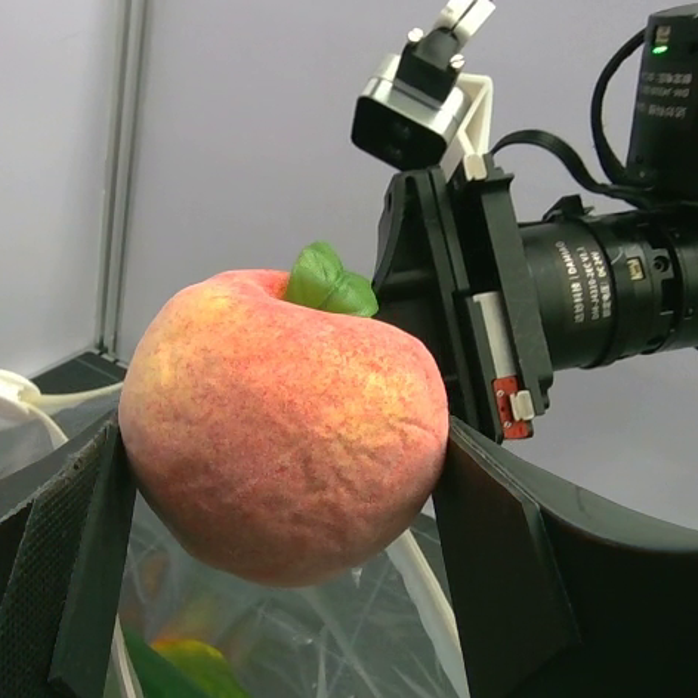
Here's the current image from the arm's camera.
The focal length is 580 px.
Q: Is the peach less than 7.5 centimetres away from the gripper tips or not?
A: Yep
